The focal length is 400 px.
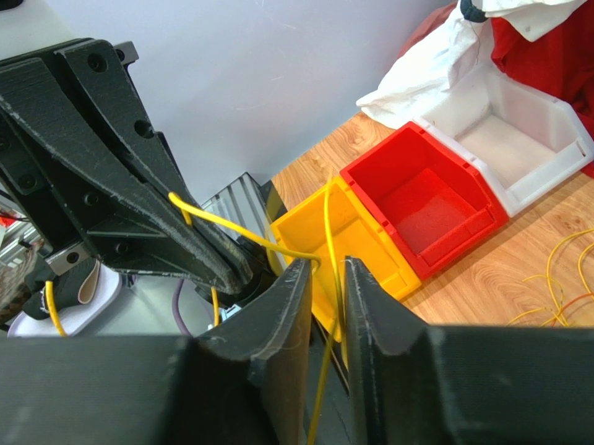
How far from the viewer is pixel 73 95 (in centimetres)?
17.8

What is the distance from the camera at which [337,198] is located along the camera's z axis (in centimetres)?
55.0

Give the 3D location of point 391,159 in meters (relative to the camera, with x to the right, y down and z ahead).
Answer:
(0.132, -0.088, 0.543)

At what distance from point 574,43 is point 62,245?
51.4cm

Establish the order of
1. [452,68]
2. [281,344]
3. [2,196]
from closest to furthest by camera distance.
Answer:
[281,344] → [452,68] → [2,196]

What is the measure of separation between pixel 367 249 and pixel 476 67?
0.268m

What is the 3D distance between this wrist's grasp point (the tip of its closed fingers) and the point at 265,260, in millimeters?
396

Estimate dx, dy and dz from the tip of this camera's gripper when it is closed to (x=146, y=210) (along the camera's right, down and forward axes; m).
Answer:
(-0.073, -0.022, 0.022)

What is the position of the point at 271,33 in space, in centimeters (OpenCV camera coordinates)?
(-4.1, -31.4, 66.4)

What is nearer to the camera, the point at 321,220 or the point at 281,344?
the point at 281,344

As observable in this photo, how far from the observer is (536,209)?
1.455 feet

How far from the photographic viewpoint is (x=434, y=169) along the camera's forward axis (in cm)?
54.0

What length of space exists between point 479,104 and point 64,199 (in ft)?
1.718

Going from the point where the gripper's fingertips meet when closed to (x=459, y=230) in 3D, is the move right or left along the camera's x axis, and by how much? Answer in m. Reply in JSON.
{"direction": "right", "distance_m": 0.171}

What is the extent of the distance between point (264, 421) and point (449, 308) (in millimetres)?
419

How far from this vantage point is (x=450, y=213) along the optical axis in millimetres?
502

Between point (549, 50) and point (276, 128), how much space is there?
19.11 inches

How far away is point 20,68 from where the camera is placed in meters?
0.159

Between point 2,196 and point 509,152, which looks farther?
point 2,196

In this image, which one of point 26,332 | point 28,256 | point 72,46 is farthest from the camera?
point 28,256

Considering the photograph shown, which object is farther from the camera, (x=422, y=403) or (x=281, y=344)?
(x=281, y=344)

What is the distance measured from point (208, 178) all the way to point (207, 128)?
0.344 ft

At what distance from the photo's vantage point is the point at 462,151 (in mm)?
448

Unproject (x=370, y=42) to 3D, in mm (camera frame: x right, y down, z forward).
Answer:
(135, -328, 714)

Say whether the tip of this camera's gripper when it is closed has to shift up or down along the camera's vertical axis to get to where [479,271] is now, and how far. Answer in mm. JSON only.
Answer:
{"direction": "down", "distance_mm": 40}

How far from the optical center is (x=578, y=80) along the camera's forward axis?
0.440 metres

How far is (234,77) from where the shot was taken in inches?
27.23
